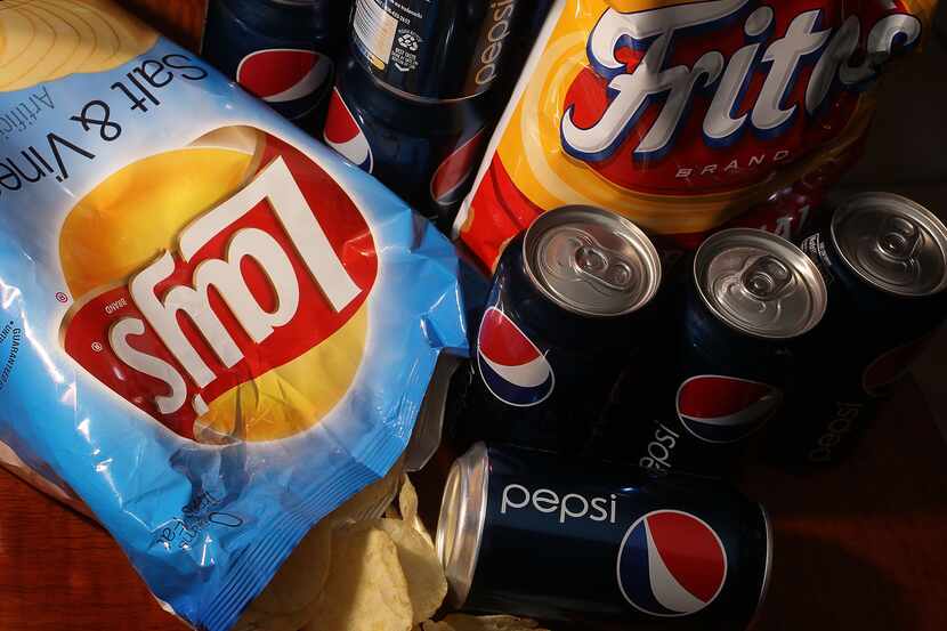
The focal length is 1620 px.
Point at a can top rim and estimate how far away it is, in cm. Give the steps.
Location: (462, 520)
Opposite edges: (453, 605), (476, 443)
Span in pixels = sqrt((476 - 453)^2 + (605 - 443)^2) = 164 px
Actual span: about 5.8 cm
Depth = focal length * actual span / span in pixels = 1620 * 5.8 / 164 = 57.3 cm
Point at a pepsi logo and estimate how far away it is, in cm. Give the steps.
Location: (671, 564)
Opposite edges: (617, 565), (726, 563)
Span in pixels = sqrt((726 - 617)^2 + (565 - 563)^2) = 109 px
Actual span: about 3.8 cm
Depth = focal length * actual span / span in pixels = 1620 * 3.8 / 109 = 56.5 cm
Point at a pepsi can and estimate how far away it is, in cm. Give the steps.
Location: (599, 543)
Opposite edges: (439, 520), (770, 566)
Span in pixels = sqrt((770 - 439)^2 + (566 - 520)^2) = 334 px
Actual span: about 11.8 cm
Depth = focal length * actual span / span in pixels = 1620 * 11.8 / 334 = 57.2 cm
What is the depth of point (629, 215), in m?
0.606
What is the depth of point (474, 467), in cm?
58.5
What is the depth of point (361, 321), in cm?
60.8
